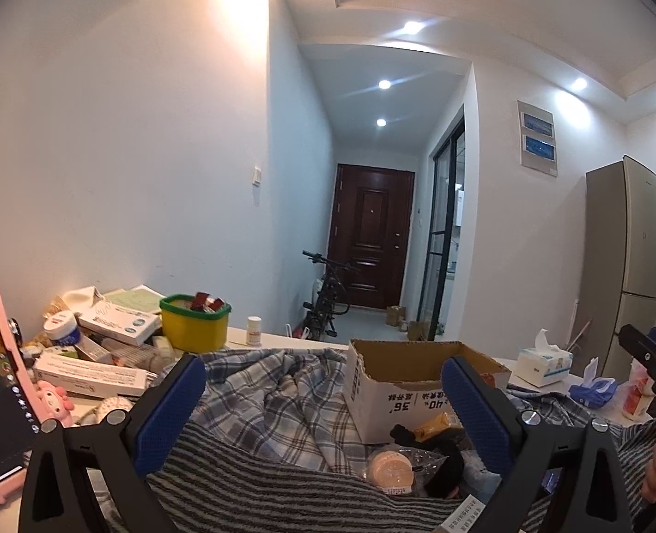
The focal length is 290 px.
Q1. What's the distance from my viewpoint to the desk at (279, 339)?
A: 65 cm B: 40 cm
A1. A

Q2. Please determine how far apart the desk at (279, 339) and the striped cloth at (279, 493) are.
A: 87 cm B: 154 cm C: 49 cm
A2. C

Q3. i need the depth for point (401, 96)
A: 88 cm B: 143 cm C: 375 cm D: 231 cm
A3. D

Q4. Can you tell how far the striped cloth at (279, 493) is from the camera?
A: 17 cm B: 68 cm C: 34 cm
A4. A

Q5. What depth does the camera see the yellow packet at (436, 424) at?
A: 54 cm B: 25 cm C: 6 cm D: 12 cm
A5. B

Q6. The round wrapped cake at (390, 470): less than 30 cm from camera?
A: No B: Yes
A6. B

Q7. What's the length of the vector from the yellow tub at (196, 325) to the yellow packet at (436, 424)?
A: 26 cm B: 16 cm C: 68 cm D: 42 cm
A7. D

